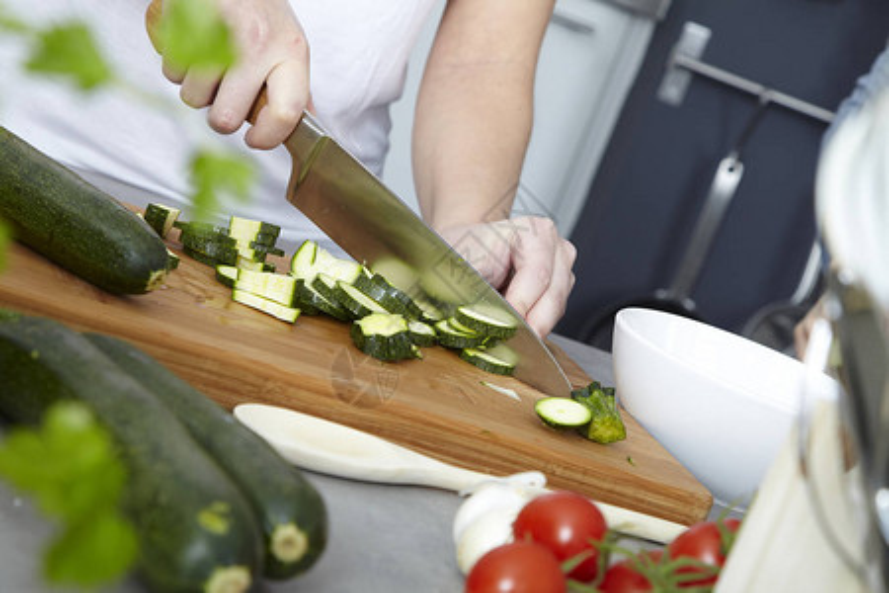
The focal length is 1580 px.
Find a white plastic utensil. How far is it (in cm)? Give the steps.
Pixel: (400, 463)
Endpoints: (234, 412), (680, 530)
Size in the image = sqrt((680 - 234)^2 + (530 - 412)^2) = 461 px
True size ≈ 25.0 cm
Distance from the camera = focal length * true size / size in the image = 1580 * 25.0 / 461 = 85.7 cm
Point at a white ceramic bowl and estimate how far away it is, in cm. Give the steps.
Pixel: (710, 396)
Endpoints: (615, 327), (779, 447)
Size in the image = sqrt((779 - 615)^2 + (447 - 327)^2) = 203 px
True size ≈ 13.1 cm
Distance from the camera = focal length * true size / size in the image = 1580 * 13.1 / 203 = 102.0 cm
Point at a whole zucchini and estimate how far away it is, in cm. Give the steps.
Pixel: (242, 461)
Endpoints: (101, 335), (321, 552)
Size in the image = sqrt((321 - 101)^2 + (552 - 335)^2) = 309 px
True size ≈ 13.7 cm
Distance from the camera = focal length * true size / size in the image = 1580 * 13.7 / 309 = 70.1 cm
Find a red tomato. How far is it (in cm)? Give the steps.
Pixel: (564, 528)
Endpoints: (528, 503), (597, 554)
Size in the image = sqrt((597 - 528)^2 + (554 - 503)^2) = 86 px
True size ≈ 4.1 cm
Distance from the camera = focal length * true size / size in the image = 1580 * 4.1 / 86 = 75.3 cm
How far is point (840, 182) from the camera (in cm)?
60.0
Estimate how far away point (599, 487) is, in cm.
97.0
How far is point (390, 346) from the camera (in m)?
1.008
